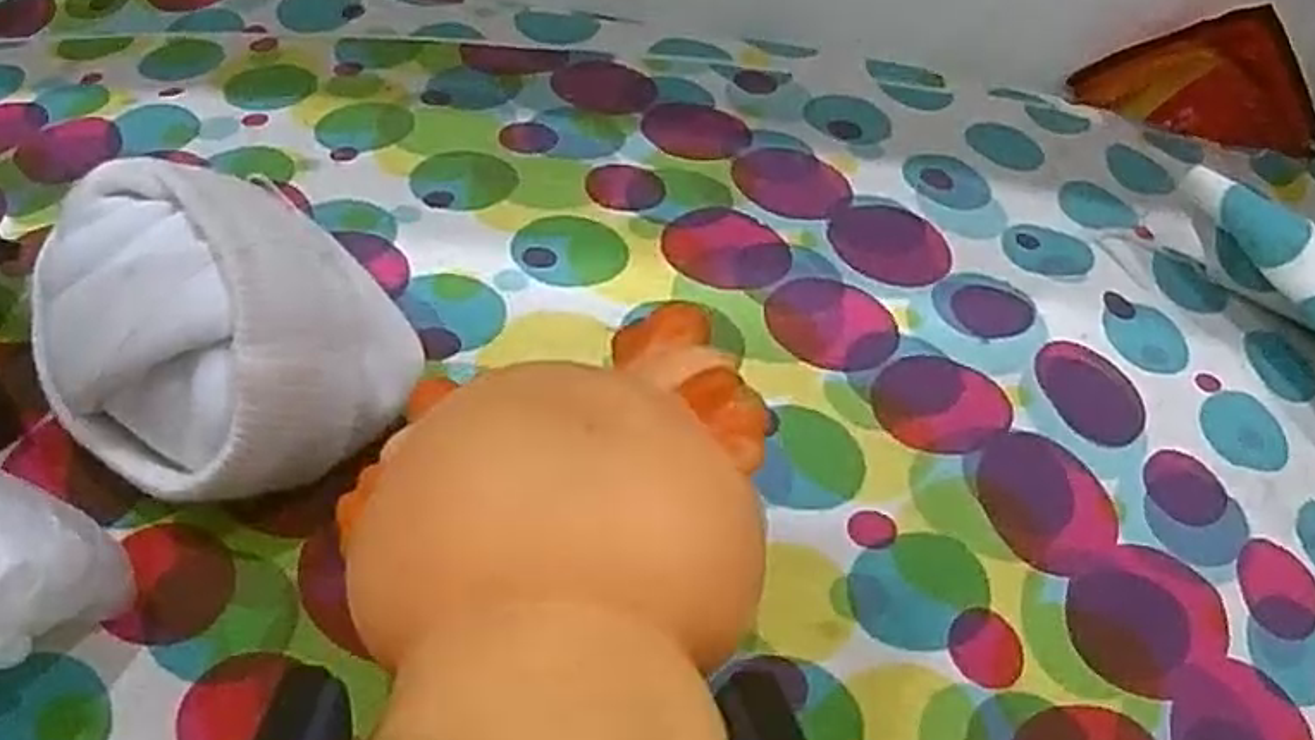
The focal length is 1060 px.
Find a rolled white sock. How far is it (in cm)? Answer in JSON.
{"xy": [210, 336], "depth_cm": 14.6}
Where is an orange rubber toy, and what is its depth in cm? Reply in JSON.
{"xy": [563, 603], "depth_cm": 10.6}
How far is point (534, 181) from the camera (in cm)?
24.1
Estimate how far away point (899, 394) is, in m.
0.197
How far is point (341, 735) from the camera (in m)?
0.104
